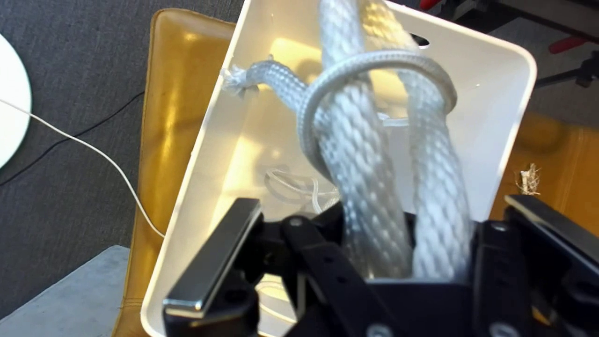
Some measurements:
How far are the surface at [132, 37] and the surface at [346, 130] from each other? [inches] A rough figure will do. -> 49
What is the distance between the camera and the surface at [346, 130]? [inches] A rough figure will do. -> 5
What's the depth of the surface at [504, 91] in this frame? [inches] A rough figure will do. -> 14
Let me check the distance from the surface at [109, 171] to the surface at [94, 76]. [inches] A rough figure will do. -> 13
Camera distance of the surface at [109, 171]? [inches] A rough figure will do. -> 45
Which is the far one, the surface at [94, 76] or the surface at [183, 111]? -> surface at [94, 76]
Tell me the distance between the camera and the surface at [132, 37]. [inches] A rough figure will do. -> 46
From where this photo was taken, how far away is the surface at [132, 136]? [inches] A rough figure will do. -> 46
